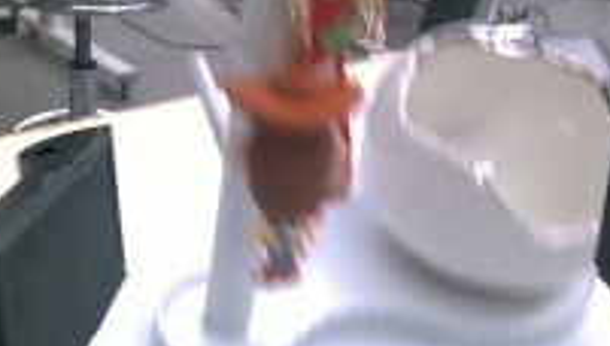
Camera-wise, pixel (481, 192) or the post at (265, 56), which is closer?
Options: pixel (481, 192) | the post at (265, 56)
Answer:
the post at (265, 56)
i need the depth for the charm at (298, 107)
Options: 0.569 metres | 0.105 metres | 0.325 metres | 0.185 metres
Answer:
0.185 metres
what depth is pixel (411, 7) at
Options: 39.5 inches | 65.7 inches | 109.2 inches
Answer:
109.2 inches
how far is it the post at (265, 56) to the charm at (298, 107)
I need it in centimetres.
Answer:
2.0 centimetres.
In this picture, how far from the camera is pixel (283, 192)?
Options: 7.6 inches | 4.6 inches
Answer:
7.6 inches
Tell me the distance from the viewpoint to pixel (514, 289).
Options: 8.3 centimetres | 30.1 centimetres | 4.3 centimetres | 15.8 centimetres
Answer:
30.1 centimetres
